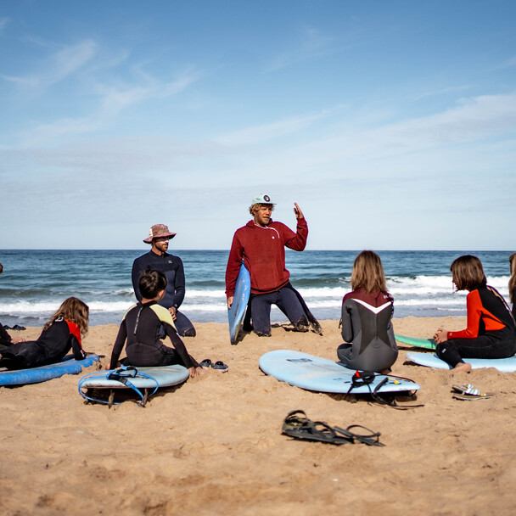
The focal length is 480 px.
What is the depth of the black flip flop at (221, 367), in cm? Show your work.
Edges: (212, 363), (228, 371)
Actual size: about 19.6 cm
Size in pixels = sqrt((228 - 212)^2 + (371 - 363)^2) = 18 px
Depth = focal length * actual size / size in pixels = 480 * 19.6 / 18 = 522.7 cm
